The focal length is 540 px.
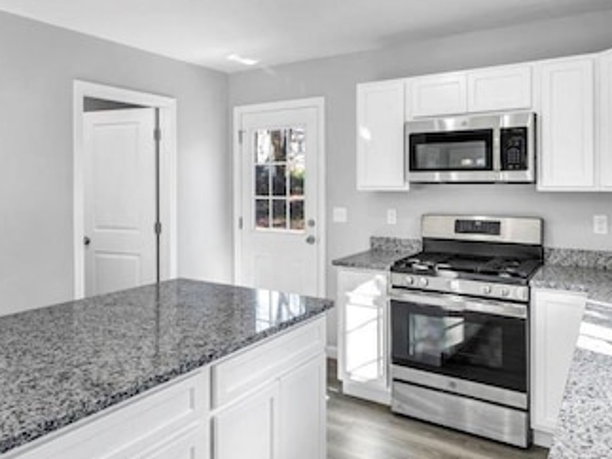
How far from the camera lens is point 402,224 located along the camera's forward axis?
4.07 meters

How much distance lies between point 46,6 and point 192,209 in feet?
6.54

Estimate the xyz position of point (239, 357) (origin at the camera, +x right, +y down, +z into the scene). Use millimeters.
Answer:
(-232, 426, 1864)

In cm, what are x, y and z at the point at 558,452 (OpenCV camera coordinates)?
(49, 43, 114)

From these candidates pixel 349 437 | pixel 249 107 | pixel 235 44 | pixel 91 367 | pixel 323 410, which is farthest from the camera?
pixel 249 107

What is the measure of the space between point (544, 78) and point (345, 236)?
6.07 ft

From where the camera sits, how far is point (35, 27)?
10.4 ft

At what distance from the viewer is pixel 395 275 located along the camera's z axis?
3.38 metres

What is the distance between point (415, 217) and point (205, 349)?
2.61m

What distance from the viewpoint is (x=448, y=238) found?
12.5 feet

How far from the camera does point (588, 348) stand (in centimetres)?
185

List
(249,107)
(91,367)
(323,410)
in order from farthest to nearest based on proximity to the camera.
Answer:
(249,107) → (323,410) → (91,367)

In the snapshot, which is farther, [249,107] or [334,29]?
[249,107]

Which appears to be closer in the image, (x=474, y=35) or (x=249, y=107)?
(x=474, y=35)

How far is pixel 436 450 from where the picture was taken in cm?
307

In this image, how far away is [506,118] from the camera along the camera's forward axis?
127 inches

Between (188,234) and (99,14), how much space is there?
194cm

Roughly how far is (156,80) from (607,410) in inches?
146

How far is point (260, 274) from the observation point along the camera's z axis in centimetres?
479

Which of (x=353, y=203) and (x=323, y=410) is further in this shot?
(x=353, y=203)

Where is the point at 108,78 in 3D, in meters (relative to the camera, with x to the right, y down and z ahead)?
(-1.43, -1.10, 3.71)

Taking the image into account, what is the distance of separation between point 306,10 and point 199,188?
1.97 metres

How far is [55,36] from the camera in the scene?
332cm
